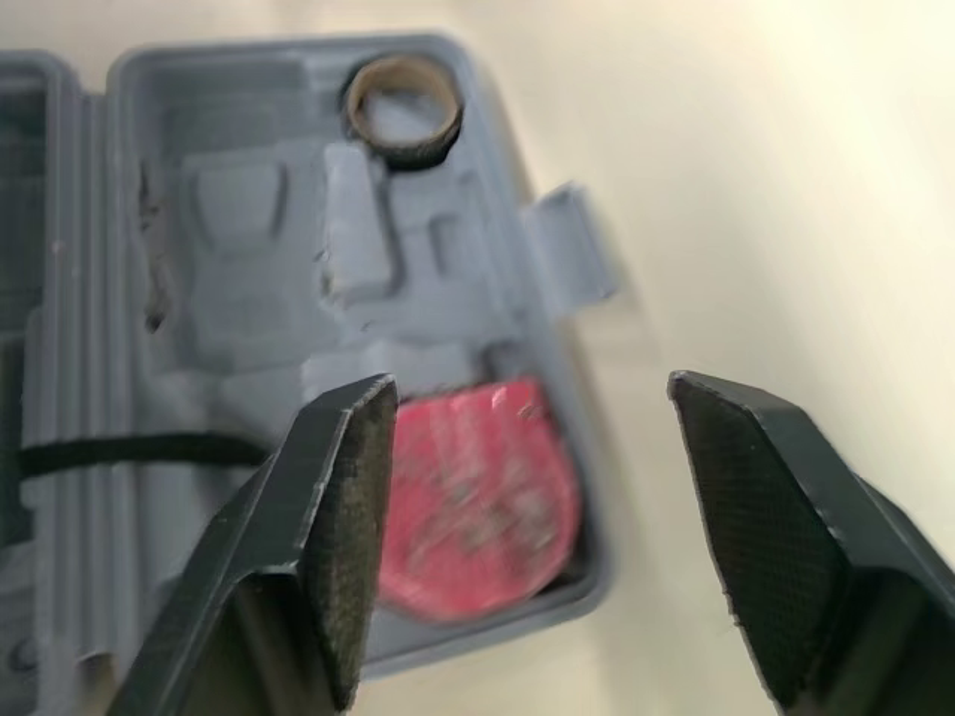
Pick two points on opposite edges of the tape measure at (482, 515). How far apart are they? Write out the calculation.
True span ≈ 6.0 cm
Endpoints: (471, 616), (497, 383)
Apparent span = √((497 − 471)² + (616 − 383)²) = 234 px
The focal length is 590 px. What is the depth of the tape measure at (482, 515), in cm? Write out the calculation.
Depth = focal length × true span / apparent span = 590 × 6.0 / 234 = 15.1 cm
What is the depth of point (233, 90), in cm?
19.4
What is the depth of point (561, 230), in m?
0.18
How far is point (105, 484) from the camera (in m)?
0.14
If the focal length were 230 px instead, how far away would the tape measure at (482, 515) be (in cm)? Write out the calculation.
Depth = focal length × true span / apparent span = 230 × 6.0 / 234 = 5.9 cm
